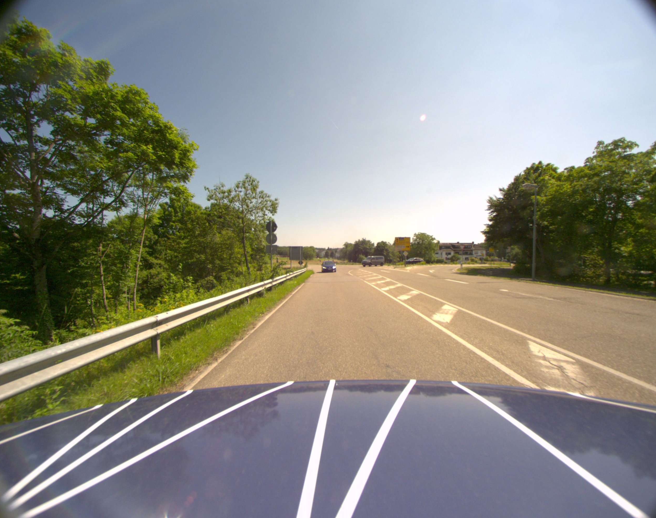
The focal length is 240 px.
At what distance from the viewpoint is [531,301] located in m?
8.29

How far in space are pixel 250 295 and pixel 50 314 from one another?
261 inches

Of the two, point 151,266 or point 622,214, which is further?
point 151,266

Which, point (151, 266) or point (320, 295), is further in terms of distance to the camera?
point (151, 266)

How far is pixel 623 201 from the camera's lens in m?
14.5

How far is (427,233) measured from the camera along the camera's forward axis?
78392mm

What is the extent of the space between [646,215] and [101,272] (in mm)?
30396

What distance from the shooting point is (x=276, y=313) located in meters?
7.61

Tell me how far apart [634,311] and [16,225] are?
18.4m

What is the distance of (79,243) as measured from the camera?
8976 millimetres

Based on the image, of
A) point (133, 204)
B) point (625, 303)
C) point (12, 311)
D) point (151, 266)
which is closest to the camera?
point (625, 303)

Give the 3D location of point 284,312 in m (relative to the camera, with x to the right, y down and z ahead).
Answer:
(-1.40, 1.72, 7.69)

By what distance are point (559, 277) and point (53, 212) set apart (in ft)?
109

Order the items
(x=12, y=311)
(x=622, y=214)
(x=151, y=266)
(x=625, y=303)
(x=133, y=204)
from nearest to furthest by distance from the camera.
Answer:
1. (x=625, y=303)
2. (x=12, y=311)
3. (x=133, y=204)
4. (x=622, y=214)
5. (x=151, y=266)

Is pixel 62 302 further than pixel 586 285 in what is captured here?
No

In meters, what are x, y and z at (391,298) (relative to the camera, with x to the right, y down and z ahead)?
(2.67, 1.63, 9.78)

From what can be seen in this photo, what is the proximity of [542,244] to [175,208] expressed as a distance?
46266mm

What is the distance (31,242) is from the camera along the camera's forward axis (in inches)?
297

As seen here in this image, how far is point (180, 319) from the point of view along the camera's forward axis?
4.19m

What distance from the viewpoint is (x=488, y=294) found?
400 inches

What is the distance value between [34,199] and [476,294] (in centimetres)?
1817

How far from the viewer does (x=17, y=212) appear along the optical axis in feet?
27.8

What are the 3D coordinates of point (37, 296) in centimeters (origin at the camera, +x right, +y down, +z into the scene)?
(-911, 118, 765)
